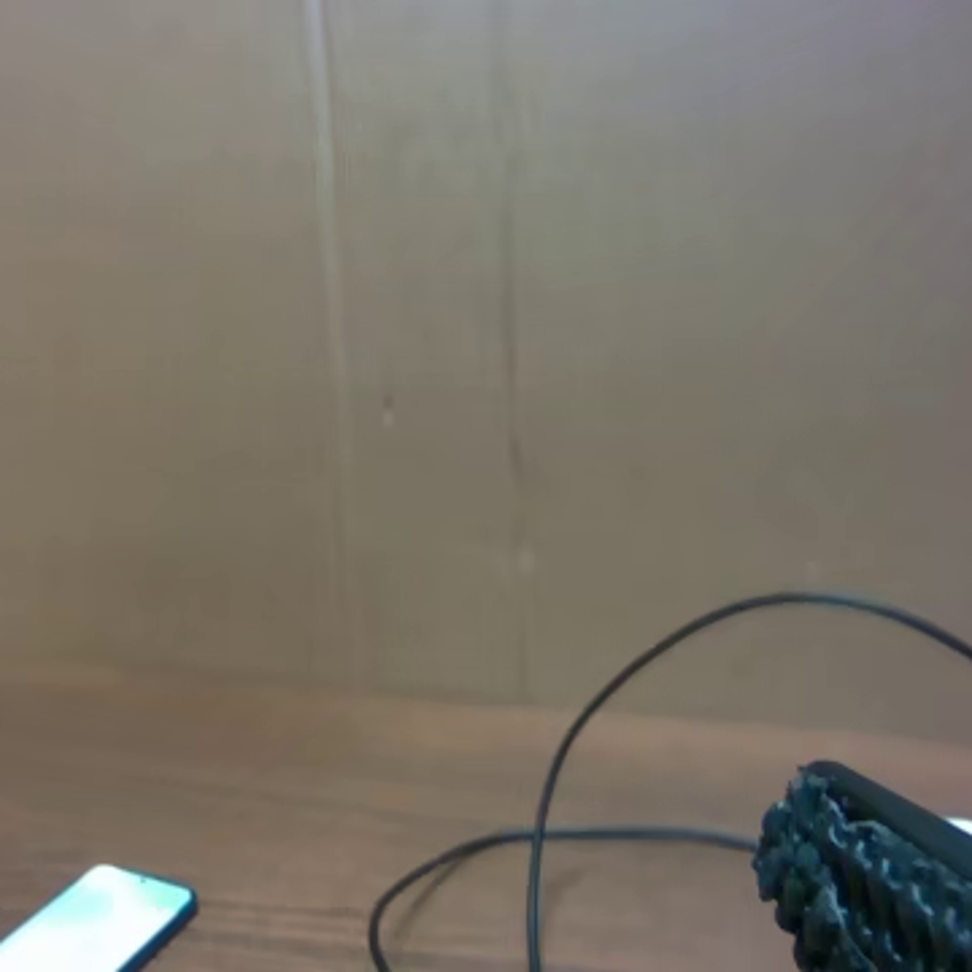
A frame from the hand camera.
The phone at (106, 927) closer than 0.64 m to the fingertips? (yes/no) Yes.
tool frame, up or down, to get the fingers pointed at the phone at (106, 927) Down.
